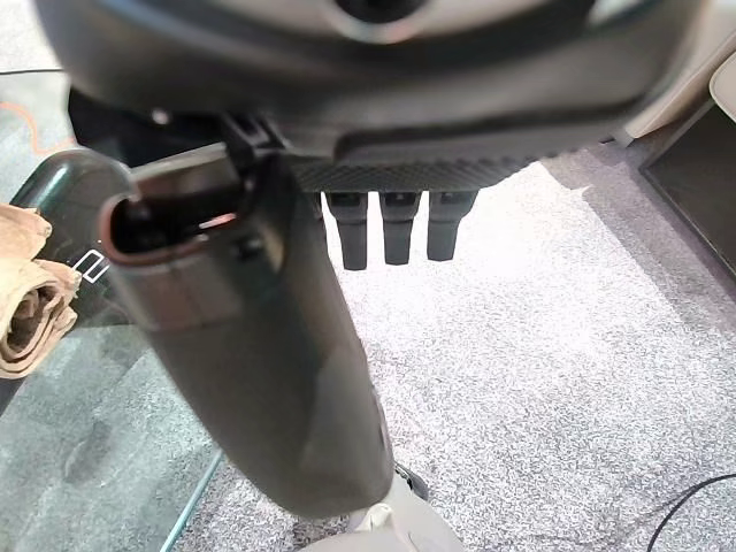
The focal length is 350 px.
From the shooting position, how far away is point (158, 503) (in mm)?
504

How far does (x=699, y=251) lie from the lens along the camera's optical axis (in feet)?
2.176

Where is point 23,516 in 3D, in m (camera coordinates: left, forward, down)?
(0.508, 0.490, 0.336)

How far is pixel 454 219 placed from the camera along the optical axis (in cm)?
12.2

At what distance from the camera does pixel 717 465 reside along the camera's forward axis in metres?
0.515

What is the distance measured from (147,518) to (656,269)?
94.4 centimetres

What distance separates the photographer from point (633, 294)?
0.623 meters

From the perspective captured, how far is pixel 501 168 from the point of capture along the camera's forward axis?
0.074 m

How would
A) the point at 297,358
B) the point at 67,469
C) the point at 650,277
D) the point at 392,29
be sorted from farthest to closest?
the point at 650,277
the point at 67,469
the point at 297,358
the point at 392,29

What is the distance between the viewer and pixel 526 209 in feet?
2.255

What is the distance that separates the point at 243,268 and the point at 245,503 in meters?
0.584

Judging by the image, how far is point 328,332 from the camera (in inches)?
2.62

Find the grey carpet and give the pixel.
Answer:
(551, 344)

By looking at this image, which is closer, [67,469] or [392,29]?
[392,29]

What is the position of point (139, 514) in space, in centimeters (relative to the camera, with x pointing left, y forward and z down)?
(33.3, 49.7, 32.8)

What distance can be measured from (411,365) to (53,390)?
58.1 cm

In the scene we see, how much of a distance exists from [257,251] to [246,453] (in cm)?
4.5

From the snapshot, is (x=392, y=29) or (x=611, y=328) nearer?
(x=392, y=29)
